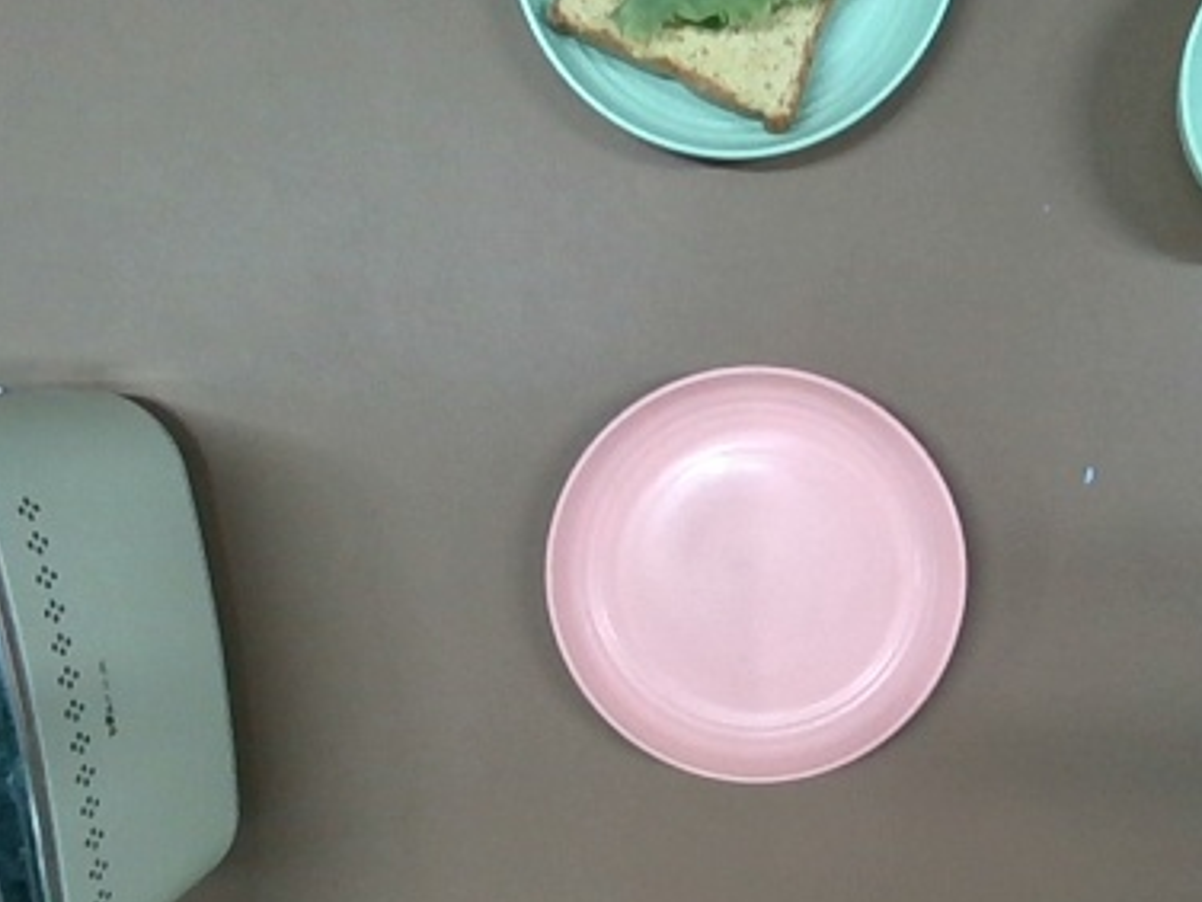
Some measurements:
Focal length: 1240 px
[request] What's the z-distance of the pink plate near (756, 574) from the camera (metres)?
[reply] 0.605
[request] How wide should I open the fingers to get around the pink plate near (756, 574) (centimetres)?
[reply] 20.2
